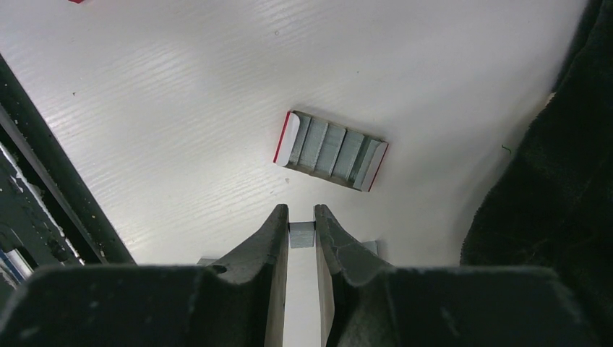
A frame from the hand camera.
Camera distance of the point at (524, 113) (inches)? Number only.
8
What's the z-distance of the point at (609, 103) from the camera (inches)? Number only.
6
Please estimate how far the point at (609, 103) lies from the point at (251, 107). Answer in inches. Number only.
8
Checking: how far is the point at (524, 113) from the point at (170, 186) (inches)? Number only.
10
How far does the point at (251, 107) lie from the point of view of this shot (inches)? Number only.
9
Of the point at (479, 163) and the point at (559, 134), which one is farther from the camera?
point at (479, 163)
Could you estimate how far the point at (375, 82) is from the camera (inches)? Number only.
8
